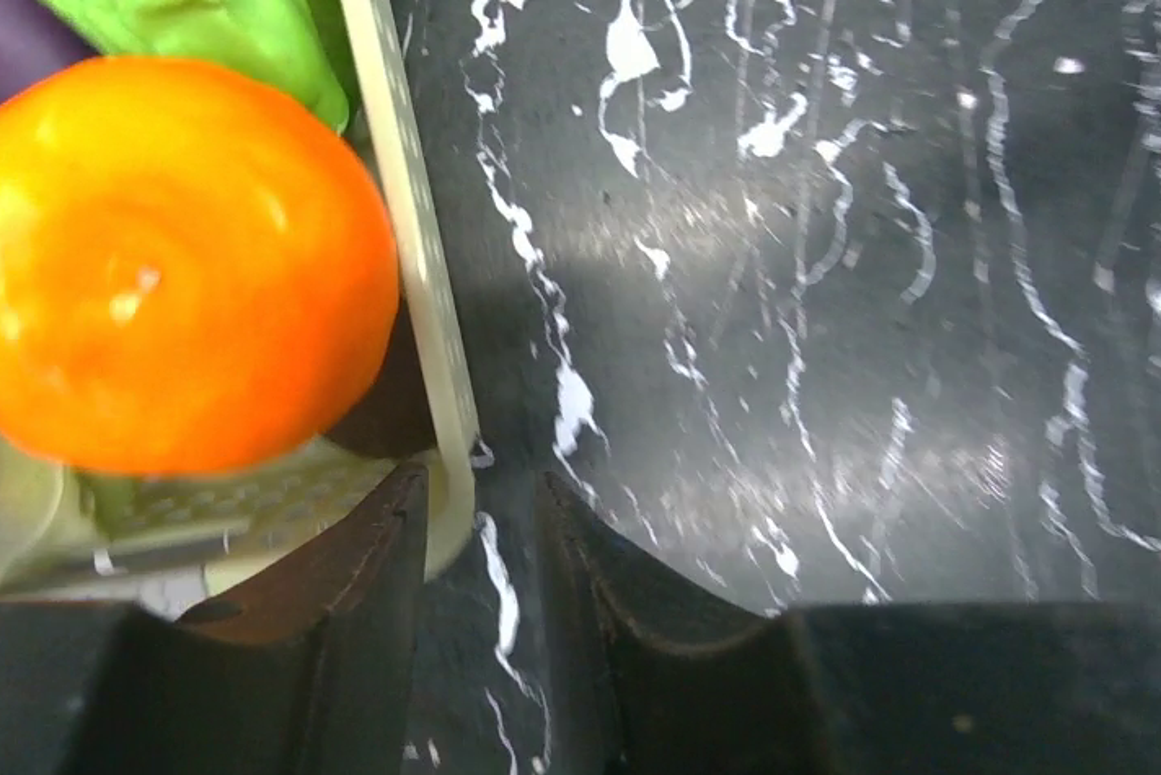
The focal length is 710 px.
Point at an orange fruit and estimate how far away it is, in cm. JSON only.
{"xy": [152, 276], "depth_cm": 11.6}
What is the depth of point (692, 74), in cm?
20.7
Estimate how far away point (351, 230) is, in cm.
12.2
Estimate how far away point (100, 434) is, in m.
0.124
